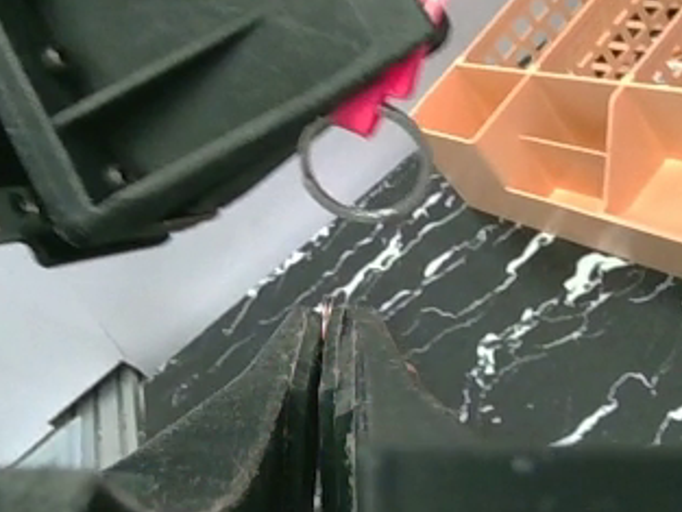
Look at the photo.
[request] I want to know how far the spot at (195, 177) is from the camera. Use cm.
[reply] about 18.1 centimetres
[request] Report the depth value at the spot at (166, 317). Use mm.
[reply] about 794 millimetres
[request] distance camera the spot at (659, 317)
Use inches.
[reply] about 18.6 inches
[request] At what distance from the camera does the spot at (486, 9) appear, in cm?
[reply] about 73.7 centimetres
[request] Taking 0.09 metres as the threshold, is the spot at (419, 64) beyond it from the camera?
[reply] yes
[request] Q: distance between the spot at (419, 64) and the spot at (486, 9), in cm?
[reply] about 59.8 centimetres
